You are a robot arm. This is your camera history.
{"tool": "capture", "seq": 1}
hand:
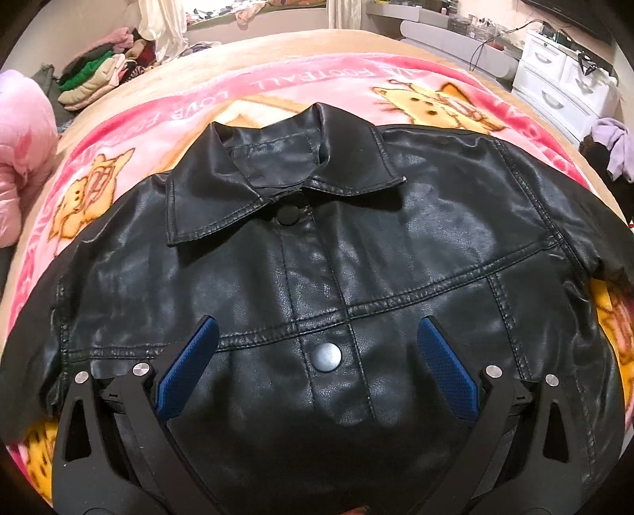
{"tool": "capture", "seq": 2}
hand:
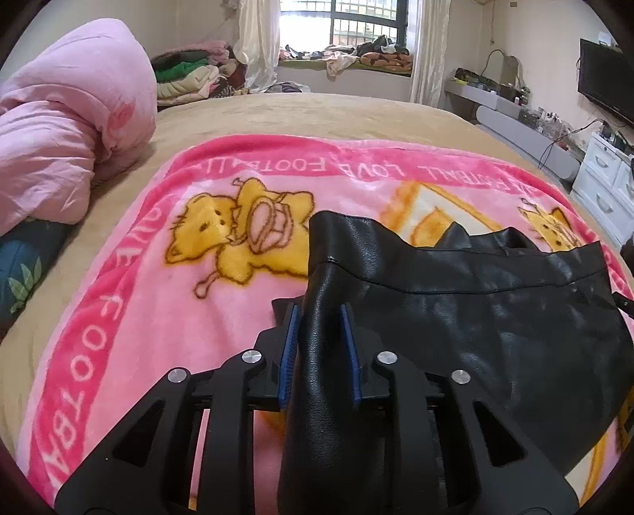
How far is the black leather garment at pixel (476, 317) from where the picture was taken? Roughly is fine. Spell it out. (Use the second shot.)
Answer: fourteen centimetres
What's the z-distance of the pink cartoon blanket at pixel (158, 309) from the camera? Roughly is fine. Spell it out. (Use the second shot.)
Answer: twenty centimetres
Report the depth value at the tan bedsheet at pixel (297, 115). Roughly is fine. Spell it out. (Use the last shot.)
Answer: seventy-seven centimetres
